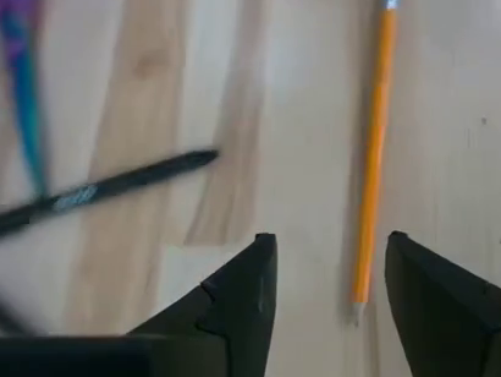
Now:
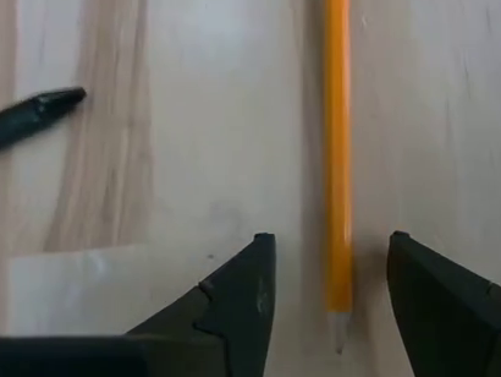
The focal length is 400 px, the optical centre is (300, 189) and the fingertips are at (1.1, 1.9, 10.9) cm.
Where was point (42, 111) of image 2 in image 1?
[191, 161]
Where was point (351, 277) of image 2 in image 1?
[368, 278]
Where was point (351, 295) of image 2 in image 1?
[367, 292]
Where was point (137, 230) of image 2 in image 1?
[242, 237]
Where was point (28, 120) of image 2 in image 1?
[183, 165]
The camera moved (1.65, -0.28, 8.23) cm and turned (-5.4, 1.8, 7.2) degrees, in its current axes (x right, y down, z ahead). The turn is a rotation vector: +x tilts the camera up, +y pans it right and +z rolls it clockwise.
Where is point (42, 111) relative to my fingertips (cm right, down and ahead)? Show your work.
In image 1: (191, 161)
Lens distortion: small
Corrected for the turn = (191, 161) rotated by (5.4, -1.8, -7.2) degrees = (171, 137)
Disparity in x = 171 - 42 = 129 px
Pixels from centre = 171 - 300 = -129 px
Depth = (focal length * move right - pixels from centre * move ahead) / disparity = (400 * 1.65 - (-129) * 8.23) / 129 = (660 - (-1061.67)) / 129 = 1721.67 / 129 = 13.3 cm
Right of the camera = (x - centre x) * depth / focal length = (42 - 300) * 13.3 / 400 = -8.6 cm
Down from the camera = (y - centre y) * depth / focal length = (111 - 189) * 13.3 / 400 = -2.6 cm
Offset = (right, down, depth) - fingertips = (-8.6, -2.6, 13.3) - (1.1, 1.9, 10.9) = (-9.7, -4.5, 2.4) cm
Would closing now pinch that exact spot? no
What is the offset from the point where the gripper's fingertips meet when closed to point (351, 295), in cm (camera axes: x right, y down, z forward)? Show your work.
In image 1: (367, 292)
Lens distortion: small
Corrected for the turn = (367, 292) rotated by (5.4, -1.8, -7.2) degrees = (363, 244)
Disparity in y = 244 - 295 = -51 px
Pixels from centre = 244 - 189 = 55 px
Depth = (focal length * move down - pixels from centre * move ahead) / disparity = (400 * (-0.28) - 55 * 8.23) / (-51) = (-112 - 452.65) / (-51) = -564.65 / (-51) = 11.1 cm
Right of the camera = (x - centre x) * depth / focal length = (351 - 300) * 11.1 / 400 = 1.4 cm
Down from the camera = (y - centre y) * depth / focal length = (295 - 189) * 11.1 / 400 = 2.9 cm
Offset = (right, down, depth) - fingertips = (1.4, 2.9, 11.1) - (1.1, 1.9, 10.9) = (0.3, 1.0, 0.2) cm
Would closing now pinch that exact spot? maybe
